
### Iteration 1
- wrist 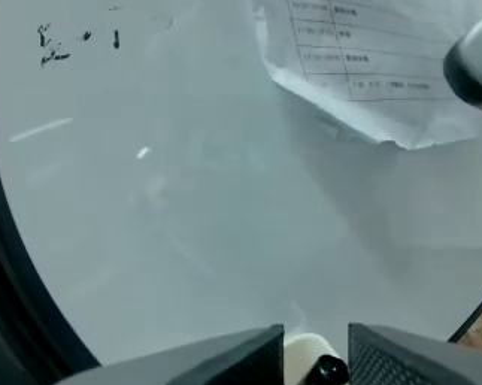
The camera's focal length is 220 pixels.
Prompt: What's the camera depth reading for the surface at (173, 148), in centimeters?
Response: 10.2 centimetres.

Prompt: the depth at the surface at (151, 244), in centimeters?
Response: 10.3 centimetres.


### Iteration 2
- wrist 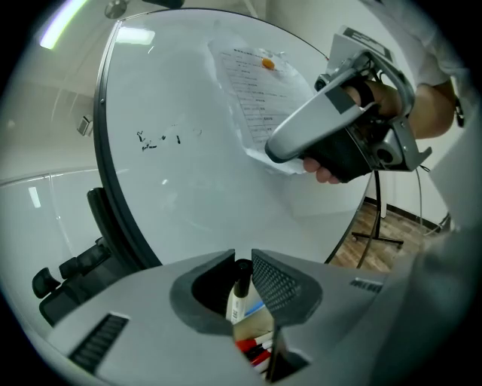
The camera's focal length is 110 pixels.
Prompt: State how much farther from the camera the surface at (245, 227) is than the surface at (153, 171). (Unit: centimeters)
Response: 3.7 centimetres.

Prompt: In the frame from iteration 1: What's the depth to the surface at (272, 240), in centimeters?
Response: 11.1 centimetres.

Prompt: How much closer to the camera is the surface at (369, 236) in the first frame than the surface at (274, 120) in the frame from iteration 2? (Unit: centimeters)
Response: 3.0 centimetres.

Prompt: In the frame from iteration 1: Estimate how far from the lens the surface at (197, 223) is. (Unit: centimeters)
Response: 10.5 centimetres.

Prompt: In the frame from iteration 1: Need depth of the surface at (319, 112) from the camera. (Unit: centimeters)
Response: 10.9 centimetres.

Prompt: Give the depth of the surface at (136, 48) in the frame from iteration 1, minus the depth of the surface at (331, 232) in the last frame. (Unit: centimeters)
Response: -11.5 centimetres.

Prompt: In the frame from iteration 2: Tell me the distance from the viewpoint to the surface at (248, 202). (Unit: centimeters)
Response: 13.3 centimetres.

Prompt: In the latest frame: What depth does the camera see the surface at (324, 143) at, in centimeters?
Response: 8.0 centimetres.

